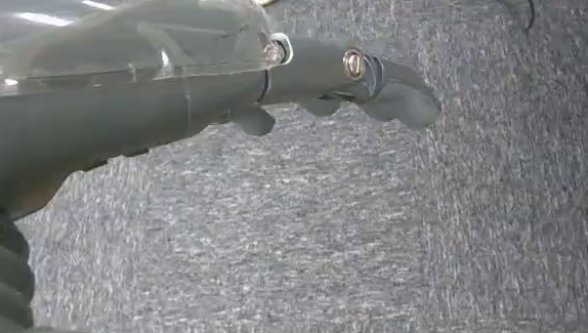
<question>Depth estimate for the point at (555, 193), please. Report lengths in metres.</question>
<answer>About 0.549 metres.</answer>
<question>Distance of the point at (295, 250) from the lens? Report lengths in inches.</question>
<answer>About 25.7 inches.</answer>
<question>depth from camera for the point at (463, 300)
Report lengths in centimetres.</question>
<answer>About 53.8 centimetres.</answer>
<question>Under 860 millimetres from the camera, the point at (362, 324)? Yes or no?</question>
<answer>Yes.</answer>
